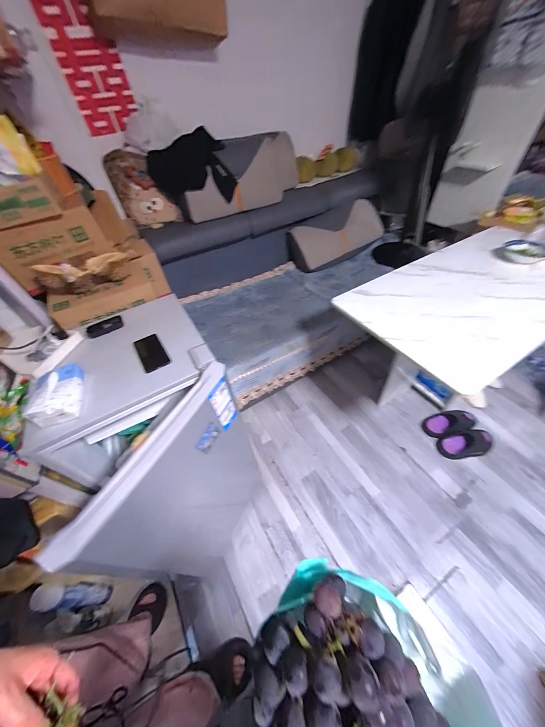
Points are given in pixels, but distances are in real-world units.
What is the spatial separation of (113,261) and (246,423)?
966 mm

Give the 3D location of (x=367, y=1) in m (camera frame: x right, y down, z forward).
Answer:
(0.550, -2.100, 1.456)

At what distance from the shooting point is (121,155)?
1139 millimetres

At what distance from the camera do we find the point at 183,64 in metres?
1.15

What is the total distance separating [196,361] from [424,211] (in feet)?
7.10

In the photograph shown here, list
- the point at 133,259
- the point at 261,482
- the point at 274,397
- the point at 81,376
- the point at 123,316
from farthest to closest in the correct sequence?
the point at 274,397
the point at 261,482
the point at 133,259
the point at 123,316
the point at 81,376

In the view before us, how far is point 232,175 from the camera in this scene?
49.16 inches

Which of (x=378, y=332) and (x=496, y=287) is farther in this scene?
(x=496, y=287)

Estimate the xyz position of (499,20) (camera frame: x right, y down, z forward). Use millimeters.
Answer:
(1089, -1645, 1203)

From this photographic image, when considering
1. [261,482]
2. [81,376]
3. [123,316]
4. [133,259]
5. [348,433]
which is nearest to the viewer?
[81,376]

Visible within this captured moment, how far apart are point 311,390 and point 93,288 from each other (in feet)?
3.83

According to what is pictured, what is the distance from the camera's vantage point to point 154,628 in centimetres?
92.3

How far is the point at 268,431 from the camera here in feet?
4.58

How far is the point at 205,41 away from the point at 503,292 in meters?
1.62

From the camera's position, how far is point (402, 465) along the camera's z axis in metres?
1.21

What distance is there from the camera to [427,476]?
1170mm

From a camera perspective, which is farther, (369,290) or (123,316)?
(369,290)

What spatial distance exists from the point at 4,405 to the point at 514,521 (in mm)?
1814

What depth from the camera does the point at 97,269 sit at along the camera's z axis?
0.82 meters

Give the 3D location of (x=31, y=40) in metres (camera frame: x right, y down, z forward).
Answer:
(-0.635, -0.851, 0.662)

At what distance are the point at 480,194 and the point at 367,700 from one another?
89.60 inches

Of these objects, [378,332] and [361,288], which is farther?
[361,288]

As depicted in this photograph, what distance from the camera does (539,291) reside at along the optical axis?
0.93 m
